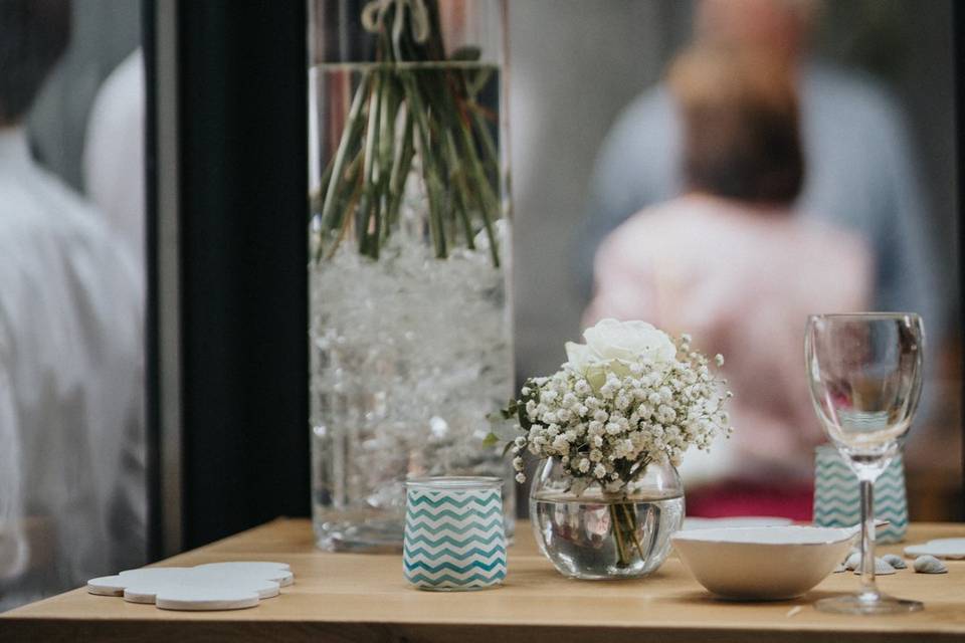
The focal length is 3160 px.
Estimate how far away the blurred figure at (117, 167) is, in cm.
275.8
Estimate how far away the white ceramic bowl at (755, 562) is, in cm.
215.5
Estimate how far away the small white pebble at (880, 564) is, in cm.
230.5
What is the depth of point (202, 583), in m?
2.235
